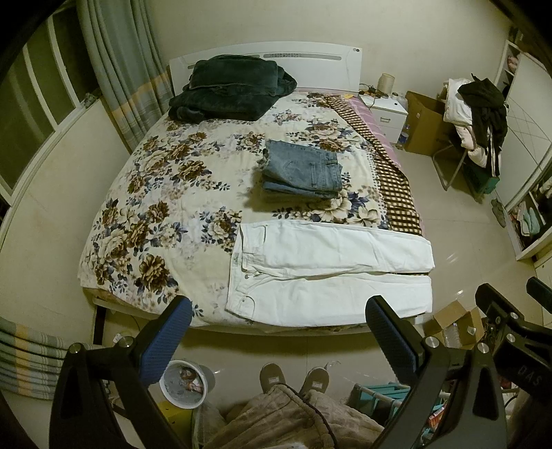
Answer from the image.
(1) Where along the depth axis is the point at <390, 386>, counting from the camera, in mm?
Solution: Estimated at 788 mm.
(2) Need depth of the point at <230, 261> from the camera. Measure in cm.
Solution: It's 81.0 cm away.
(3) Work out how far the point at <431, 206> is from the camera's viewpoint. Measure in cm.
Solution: About 152.7 cm from the camera.
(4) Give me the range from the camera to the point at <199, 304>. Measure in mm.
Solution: Around 744 mm.
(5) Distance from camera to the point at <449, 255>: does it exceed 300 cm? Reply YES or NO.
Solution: NO.
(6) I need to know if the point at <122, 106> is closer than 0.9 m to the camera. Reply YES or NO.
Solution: NO.
